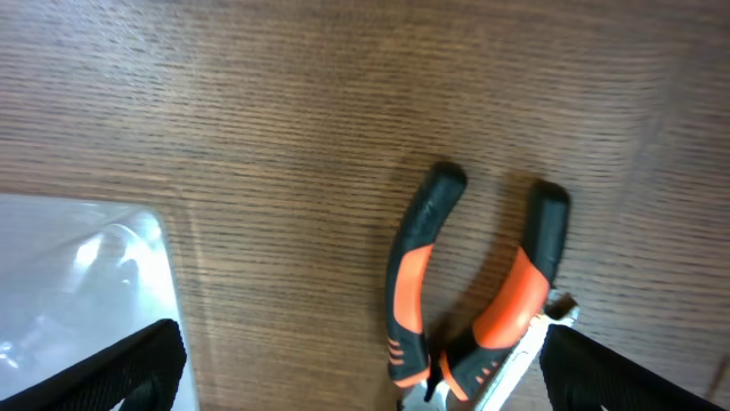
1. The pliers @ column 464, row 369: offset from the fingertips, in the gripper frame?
0.041m to the right, 0.051m down, 0.036m forward
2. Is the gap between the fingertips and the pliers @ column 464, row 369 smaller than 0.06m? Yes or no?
No
